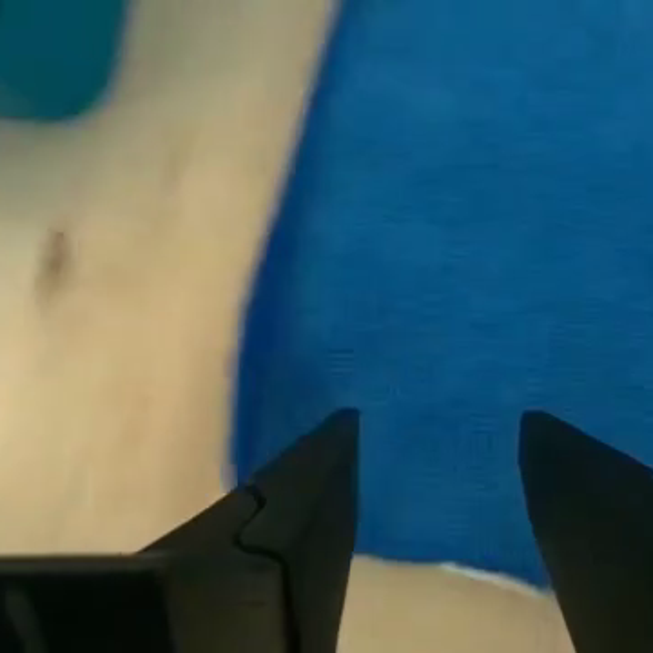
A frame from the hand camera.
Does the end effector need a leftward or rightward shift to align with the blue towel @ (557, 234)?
right

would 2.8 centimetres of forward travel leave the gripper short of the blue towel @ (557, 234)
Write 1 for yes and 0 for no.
1

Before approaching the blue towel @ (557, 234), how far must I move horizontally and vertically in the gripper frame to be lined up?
3.3 centimetres right, then 2.8 centimetres up

